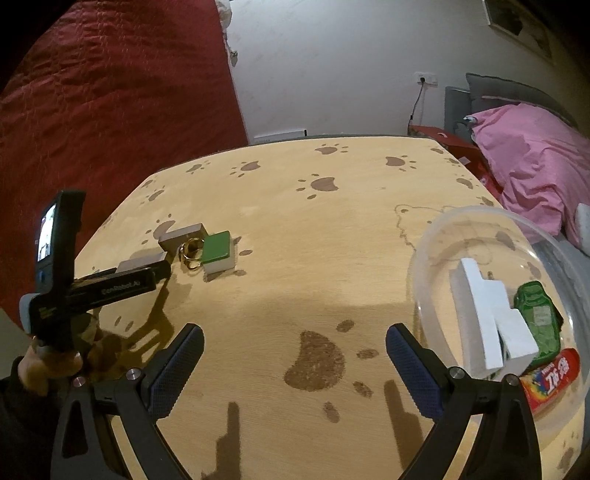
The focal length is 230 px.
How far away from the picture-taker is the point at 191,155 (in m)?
0.823

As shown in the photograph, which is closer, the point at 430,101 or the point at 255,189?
the point at 255,189

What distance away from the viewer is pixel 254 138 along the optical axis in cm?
156.7

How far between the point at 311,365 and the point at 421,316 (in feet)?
0.259

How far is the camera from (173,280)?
222mm

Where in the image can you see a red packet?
(553, 380)

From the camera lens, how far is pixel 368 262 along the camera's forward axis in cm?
19.8

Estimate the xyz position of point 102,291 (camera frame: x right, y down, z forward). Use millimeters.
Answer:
(-150, 24, 129)

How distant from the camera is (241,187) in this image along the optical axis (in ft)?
1.112

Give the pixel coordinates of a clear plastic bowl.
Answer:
(435, 236)

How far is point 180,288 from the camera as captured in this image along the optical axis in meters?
0.212

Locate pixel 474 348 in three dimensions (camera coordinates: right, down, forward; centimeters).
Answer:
(12.1, 5.9, 11.1)

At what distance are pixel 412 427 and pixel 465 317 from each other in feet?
0.286

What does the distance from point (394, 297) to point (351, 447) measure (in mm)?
117

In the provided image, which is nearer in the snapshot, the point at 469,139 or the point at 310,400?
the point at 310,400

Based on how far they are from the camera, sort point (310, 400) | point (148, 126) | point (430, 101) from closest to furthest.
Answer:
point (310, 400) → point (148, 126) → point (430, 101)

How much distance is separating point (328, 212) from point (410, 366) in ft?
0.670

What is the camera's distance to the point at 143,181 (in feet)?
1.726

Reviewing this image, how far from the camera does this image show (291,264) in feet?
0.692
